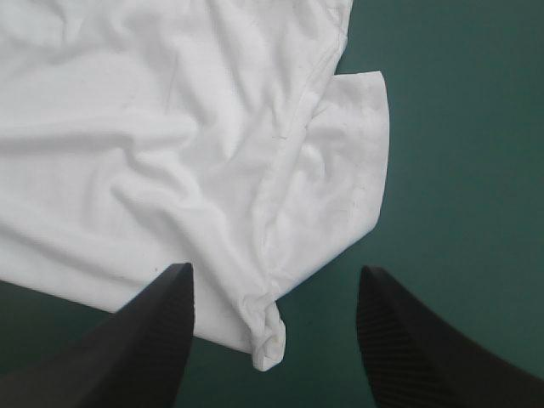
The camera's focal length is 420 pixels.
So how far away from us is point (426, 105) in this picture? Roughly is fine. Roughly 344 millimeters.
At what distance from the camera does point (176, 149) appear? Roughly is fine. Point (176, 149) sits about 354 millimeters away.
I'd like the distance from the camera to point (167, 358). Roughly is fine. It's 97 millimeters away.
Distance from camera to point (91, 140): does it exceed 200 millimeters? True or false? True
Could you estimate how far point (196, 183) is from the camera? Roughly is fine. Somewhere near 348 millimeters.
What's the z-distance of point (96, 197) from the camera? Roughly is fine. Maybe 354 millimeters.
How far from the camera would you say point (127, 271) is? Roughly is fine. The depth is 342 millimeters.
